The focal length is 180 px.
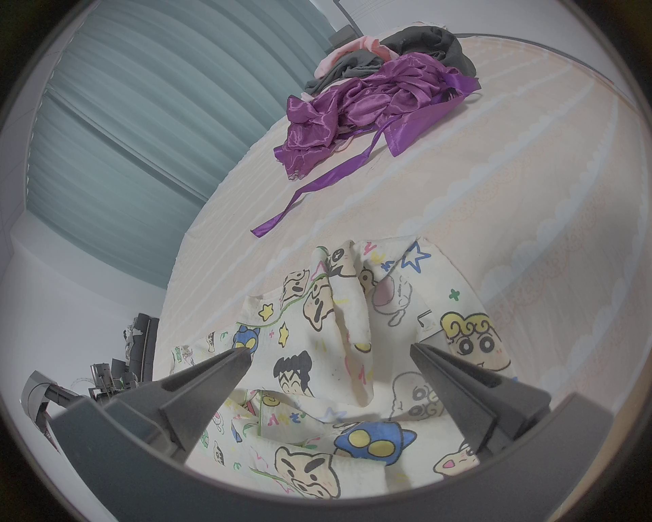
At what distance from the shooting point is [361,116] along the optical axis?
22.0 cm

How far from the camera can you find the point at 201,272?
0.462m

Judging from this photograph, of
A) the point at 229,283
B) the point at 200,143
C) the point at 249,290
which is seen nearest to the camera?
the point at 249,290

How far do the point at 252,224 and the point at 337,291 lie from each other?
0.292 metres

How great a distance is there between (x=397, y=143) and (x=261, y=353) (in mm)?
281

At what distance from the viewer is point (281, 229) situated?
265 mm

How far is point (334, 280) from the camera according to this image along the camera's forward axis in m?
0.127

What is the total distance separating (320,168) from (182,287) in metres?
0.678

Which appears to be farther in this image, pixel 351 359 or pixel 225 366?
pixel 351 359

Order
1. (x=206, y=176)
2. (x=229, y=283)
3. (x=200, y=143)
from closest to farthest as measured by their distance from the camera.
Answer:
1. (x=229, y=283)
2. (x=200, y=143)
3. (x=206, y=176)

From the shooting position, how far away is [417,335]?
0.107 m

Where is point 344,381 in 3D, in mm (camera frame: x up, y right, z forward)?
(-70, 11, 92)

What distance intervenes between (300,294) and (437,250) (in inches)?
4.71

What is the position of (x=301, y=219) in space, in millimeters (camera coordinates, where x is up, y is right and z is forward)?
(61, -35, 245)

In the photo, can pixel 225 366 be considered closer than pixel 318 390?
Yes

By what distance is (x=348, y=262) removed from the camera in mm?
128

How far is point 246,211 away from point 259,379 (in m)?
0.378

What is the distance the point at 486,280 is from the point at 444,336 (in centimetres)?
4.7

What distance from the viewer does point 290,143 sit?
0.310 m

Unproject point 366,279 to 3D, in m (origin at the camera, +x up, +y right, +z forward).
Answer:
(-0.014, 0.033, 0.139)

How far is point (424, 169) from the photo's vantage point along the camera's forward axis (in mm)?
155

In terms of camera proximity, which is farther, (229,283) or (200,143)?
(200,143)

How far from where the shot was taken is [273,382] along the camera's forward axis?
0.430 ft
